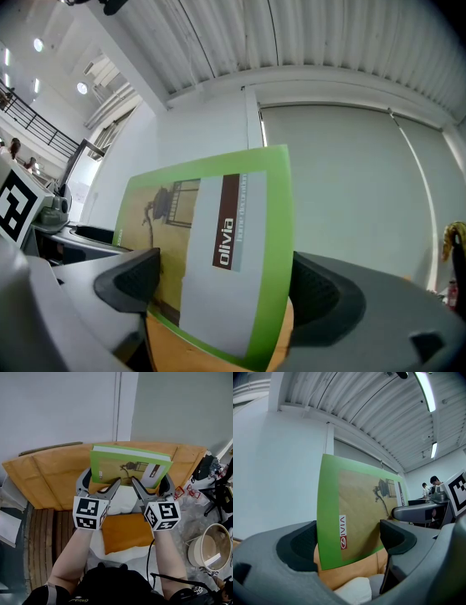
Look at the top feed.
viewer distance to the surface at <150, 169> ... 94.5 cm
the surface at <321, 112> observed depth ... 100.3 cm
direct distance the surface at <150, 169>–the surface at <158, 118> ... 82.1 cm
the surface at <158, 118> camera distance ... 132.1 cm
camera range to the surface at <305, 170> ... 81.2 cm
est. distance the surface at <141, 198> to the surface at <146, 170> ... 106.2 cm
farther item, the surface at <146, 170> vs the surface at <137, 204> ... the surface at <146, 170>
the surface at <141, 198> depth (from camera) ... 13.4 cm
